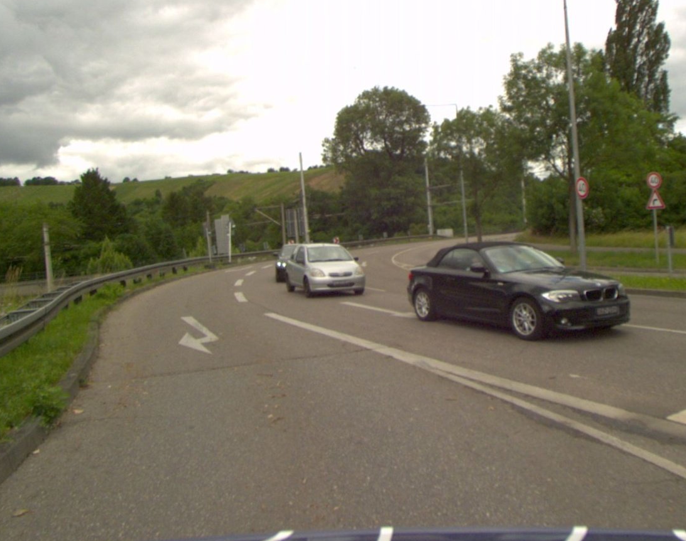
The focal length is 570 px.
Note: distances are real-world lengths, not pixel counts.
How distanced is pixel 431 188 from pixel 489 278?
7028 cm

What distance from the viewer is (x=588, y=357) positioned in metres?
7.29

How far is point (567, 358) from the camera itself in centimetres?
729

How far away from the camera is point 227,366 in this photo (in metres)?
8.07

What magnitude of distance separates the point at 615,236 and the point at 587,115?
1306cm

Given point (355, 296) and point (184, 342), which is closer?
point (184, 342)

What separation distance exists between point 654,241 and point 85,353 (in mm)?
29871

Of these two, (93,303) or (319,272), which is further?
(93,303)

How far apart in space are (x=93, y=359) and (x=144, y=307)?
7796 mm

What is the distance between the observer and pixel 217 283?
78.5 feet

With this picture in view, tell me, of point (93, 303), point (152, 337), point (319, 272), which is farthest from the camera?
point (93, 303)

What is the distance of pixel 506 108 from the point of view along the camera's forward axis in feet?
82.8

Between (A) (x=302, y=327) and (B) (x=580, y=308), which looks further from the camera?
(A) (x=302, y=327)

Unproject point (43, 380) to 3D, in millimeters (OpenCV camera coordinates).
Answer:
(-3273, 1198, 6725)

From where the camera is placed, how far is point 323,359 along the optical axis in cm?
810

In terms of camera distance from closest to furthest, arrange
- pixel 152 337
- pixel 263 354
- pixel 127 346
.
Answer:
pixel 263 354, pixel 127 346, pixel 152 337

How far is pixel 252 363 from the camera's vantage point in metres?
8.21

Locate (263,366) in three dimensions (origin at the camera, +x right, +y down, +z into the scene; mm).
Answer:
(-1012, 1284, 7903)

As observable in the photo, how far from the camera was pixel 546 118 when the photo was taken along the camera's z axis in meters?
24.7

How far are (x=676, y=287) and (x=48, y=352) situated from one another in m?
12.9

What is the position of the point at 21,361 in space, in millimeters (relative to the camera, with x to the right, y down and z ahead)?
(-4189, 1186, 8026)

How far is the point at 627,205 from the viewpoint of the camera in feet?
124

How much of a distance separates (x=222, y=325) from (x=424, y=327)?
14.3ft
